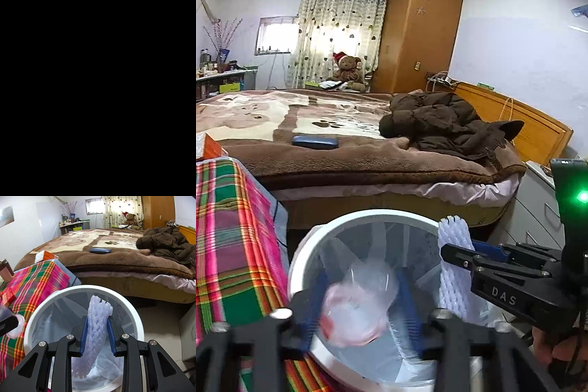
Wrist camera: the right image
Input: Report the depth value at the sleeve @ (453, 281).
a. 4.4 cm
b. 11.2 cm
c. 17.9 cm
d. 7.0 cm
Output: c
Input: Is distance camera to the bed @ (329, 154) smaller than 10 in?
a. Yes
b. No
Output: b
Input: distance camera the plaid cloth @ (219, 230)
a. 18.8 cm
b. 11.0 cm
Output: a
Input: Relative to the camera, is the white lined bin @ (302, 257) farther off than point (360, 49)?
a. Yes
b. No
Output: b
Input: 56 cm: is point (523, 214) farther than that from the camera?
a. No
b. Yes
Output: b
